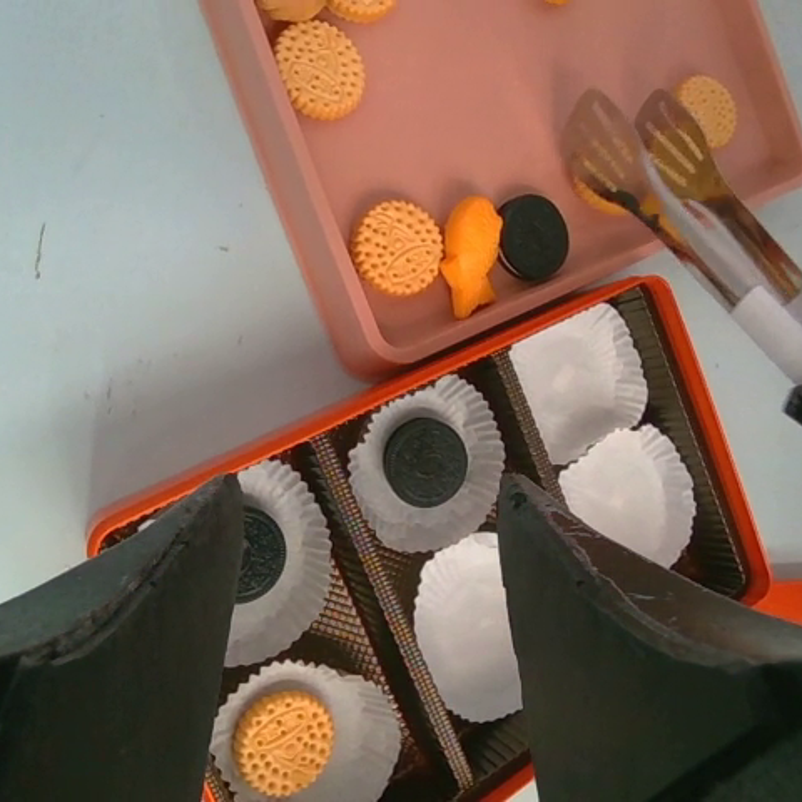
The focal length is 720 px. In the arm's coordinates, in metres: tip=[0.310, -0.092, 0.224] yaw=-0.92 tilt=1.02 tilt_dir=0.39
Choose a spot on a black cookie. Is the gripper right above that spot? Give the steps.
Black cookie: at (423, 451)
Spot straight below the gripper: (204, 478)
Offset right in the image ≈ 0.110 m
Offset up in the image ≈ 0.012 m
Image right, in the arm's axes = (cos(yaw), sin(yaw)) = (cos(-0.92), sin(-0.92)) = (0.606, -0.796)
Image up, in the arm's axes = (-sin(yaw), cos(yaw)) = (0.796, 0.606)
Move = offset right * image right + offset up * image up = 0.110 * (0.606, -0.796) + 0.012 * (0.796, 0.606) = (0.076, -0.080) m
Target = tip + move = (0.310, -0.092) + (0.076, -0.080) = (0.386, -0.172) m
Length of the move = sqrt(0.076^2 + (-0.080)^2) = 0.110 m
Lined up (within 0.02 m)? 0.110 >= 0.02, so no
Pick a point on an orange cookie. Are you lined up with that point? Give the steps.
Orange cookie: at (400, 234)
Spot straight below the gripper: (204, 478)
Offset right in the image ≈ 0.089 m
Offset up in the image ≈ 0.121 m
Image right, in the arm's axes = (cos(yaw), sin(yaw)) = (cos(-0.92), sin(-0.92)) = (0.606, -0.796)
Image up, in the arm's axes = (-sin(yaw), cos(yaw)) = (0.796, 0.606)
Move = offset right * image right + offset up * image up = 0.089 * (0.606, -0.796) + 0.121 * (0.796, 0.606) = (0.150, 0.002) m
Target = tip + move = (0.310, -0.092) + (0.150, 0.002) = (0.460, -0.090) m
Length of the move = sqrt(0.150^2 + 0.002^2) = 0.150 m
Lined up (within 0.02 m)? 0.150 >= 0.02, so no
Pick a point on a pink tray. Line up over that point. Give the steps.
Pink tray: at (483, 65)
Spot straight below the gripper: (204, 478)
Offset right in the image ≈ 0.147 m
Offset up in the image ≈ 0.228 m
Image right, in the arm's axes = (cos(yaw), sin(yaw)) = (cos(-0.92), sin(-0.92)) = (0.606, -0.796)
Image up, in the arm's axes = (-sin(yaw), cos(yaw)) = (0.796, 0.606)
Move = offset right * image right + offset up * image up = 0.147 * (0.606, -0.796) + 0.228 * (0.796, 0.606) = (0.271, 0.021) m
Target = tip + move = (0.310, -0.092) + (0.271, 0.021) = (0.581, -0.071) m
Length of the move = sqrt(0.271^2 + 0.021^2) = 0.272 m
Lined up before moving (within 0.02 m)? 0.272 >= 0.02, so no
